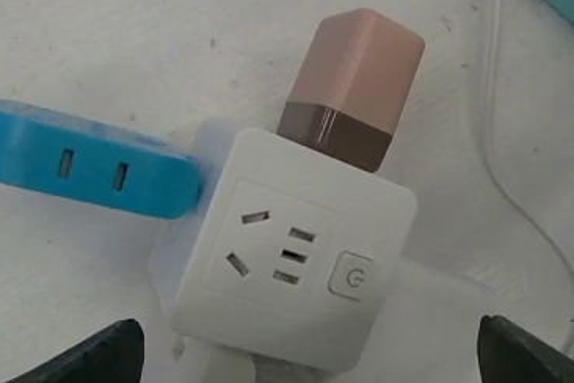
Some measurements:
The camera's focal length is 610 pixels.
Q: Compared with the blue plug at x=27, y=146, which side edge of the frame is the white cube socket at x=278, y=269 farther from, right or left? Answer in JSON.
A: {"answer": "left"}
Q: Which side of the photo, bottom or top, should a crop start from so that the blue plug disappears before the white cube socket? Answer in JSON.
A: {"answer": "top"}
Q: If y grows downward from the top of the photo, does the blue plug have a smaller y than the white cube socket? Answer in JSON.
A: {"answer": "yes"}
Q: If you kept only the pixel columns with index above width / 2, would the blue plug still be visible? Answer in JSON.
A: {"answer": "no"}
